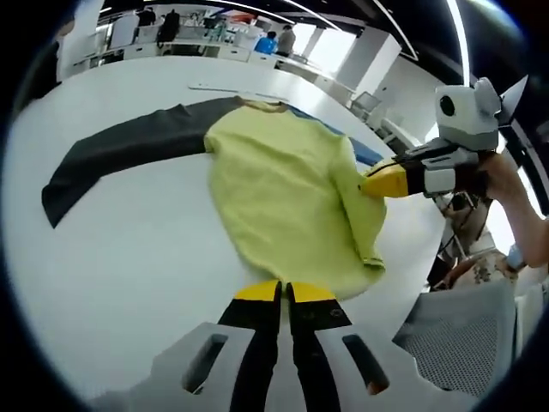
At what distance from the camera does point <413, 257> appear? No need to be exact.

24 cm

Tell me the distance between the camera and point <148, 127>. No need to be exact.

20 cm

Judge whether point <348, 202> lies more than 30 cm away from the camera. Write 1 for yes and 0 for no.

0

how far point <209, 91> from point <148, 127>
No need to be exact.

23 cm

Compared with point <141, 124>, is point <209, 91> farther from the camera? Write 1 for yes and 0 for no.

1

